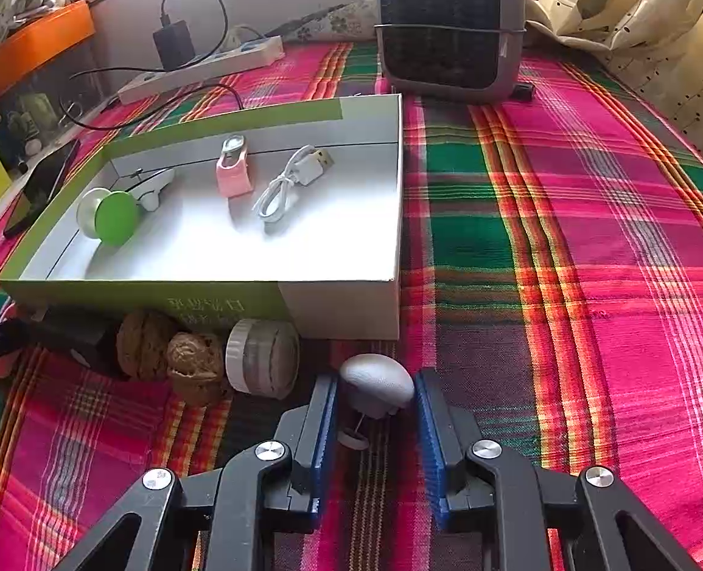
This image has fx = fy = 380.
Query: Which one is more in the foreground, the spot at pixel (402, 336) or the spot at pixel (458, 447)?
Options: the spot at pixel (458, 447) | the spot at pixel (402, 336)
Result: the spot at pixel (458, 447)
Query: Which one is more in the foreground, the spot at pixel (285, 149) or the spot at pixel (603, 6)?
Options: the spot at pixel (285, 149) | the spot at pixel (603, 6)
Result: the spot at pixel (285, 149)
Query: Which one is more in the foreground, the spot at pixel (454, 92) or the spot at pixel (162, 322)?
Options: the spot at pixel (162, 322) | the spot at pixel (454, 92)
Result: the spot at pixel (162, 322)
Query: distance camera the spot at pixel (487, 278)
Options: 7.8 cm | 15.5 cm | 30.7 cm
Result: 15.5 cm
Query: Now find how far the spot at pixel (285, 149) is from the spot at pixel (487, 278).
Options: 7.8 cm | 16.0 cm | 11.2 cm | 22.9 cm
Result: 16.0 cm
Query: Estimate the distance that separates the spot at pixel (603, 6) and the spot at pixel (458, 447).
Options: 53.1 cm | 30.0 cm | 17.0 cm
Result: 53.1 cm
